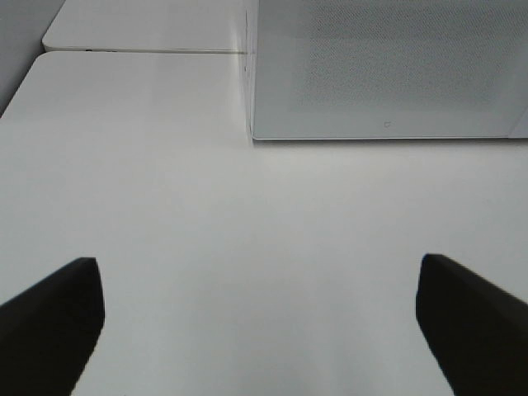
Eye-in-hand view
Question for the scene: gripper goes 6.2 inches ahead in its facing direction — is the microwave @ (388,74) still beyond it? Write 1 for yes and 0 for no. 1
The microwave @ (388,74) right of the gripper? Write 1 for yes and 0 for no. 1
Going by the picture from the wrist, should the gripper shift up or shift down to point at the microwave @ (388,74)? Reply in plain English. Up, as the camera sees it.
